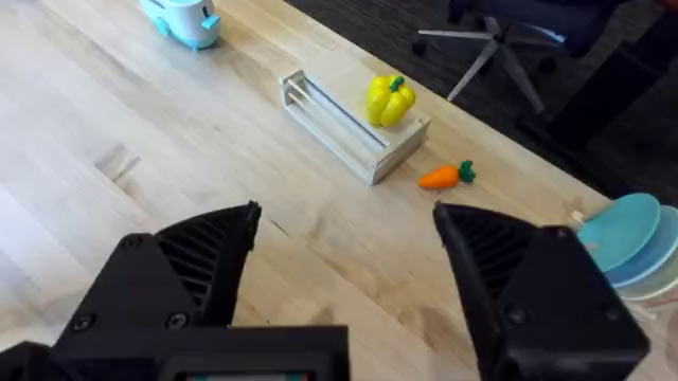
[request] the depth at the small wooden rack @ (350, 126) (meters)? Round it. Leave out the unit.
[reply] 0.53
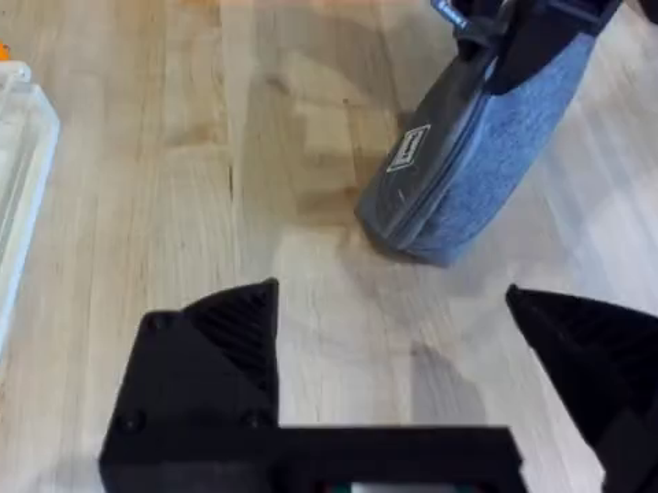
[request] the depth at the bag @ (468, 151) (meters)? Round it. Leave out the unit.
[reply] 0.27
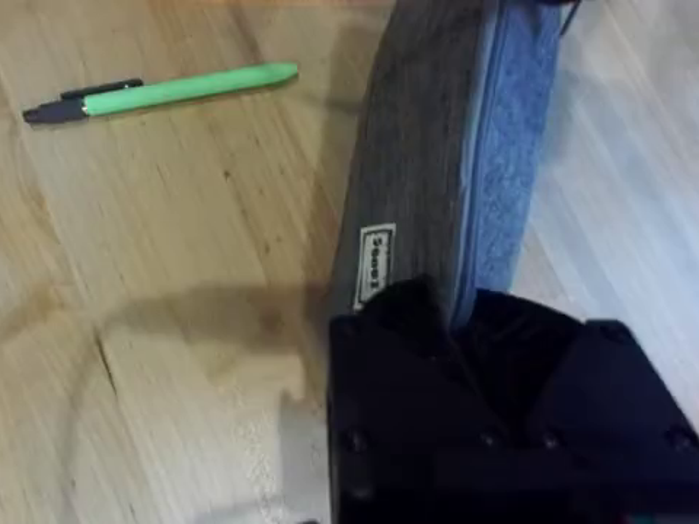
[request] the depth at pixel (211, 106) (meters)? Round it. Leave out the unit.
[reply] 0.29
